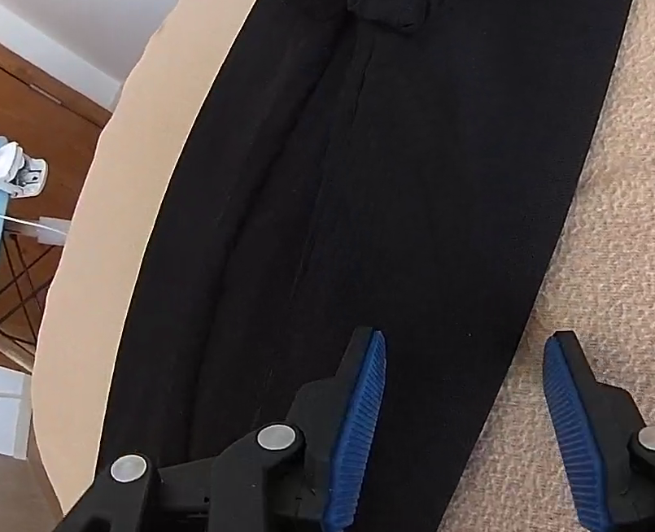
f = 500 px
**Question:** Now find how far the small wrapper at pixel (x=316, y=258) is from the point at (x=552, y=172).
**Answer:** no small wrapper in this image

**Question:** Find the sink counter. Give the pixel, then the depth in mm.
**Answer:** not in this picture

